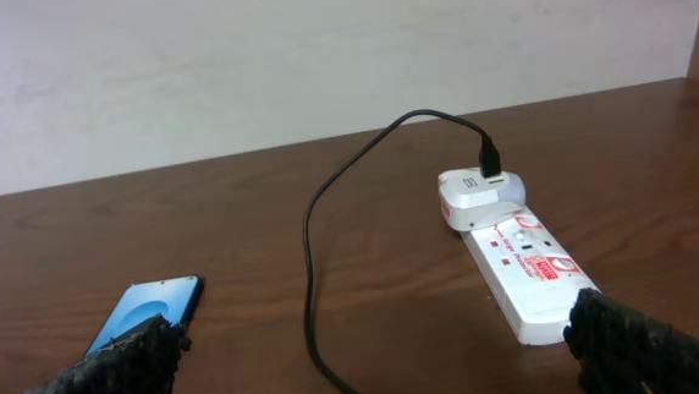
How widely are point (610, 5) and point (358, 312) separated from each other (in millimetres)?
556

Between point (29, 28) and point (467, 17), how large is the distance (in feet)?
1.855

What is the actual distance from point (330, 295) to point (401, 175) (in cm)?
19.7

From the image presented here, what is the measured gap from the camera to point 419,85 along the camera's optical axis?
57.6 cm

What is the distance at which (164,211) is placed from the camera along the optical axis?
1.600 ft

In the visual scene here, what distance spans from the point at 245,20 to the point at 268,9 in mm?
34

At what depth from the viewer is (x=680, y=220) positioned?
34.1 centimetres

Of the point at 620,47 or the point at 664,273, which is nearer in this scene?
the point at 664,273

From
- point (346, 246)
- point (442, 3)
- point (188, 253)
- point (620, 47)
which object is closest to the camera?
point (346, 246)

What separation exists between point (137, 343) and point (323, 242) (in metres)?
0.310

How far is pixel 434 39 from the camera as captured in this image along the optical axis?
0.545m

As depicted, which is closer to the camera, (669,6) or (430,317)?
(430,317)

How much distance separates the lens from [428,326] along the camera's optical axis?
0.290 metres

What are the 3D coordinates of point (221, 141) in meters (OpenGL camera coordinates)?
(-0.190, 0.083, -0.594)

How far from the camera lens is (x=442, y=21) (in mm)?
534

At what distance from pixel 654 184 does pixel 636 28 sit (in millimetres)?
306

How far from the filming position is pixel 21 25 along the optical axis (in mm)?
499

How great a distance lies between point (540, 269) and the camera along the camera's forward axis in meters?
0.285

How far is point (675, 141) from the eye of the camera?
45.1cm

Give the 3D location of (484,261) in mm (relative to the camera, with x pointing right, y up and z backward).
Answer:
(106, -50, -309)

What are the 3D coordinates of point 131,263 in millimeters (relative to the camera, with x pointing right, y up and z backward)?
(-223, -68, -407)

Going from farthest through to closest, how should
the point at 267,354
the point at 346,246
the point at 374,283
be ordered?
the point at 346,246 → the point at 374,283 → the point at 267,354

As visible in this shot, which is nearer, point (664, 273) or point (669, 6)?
point (664, 273)
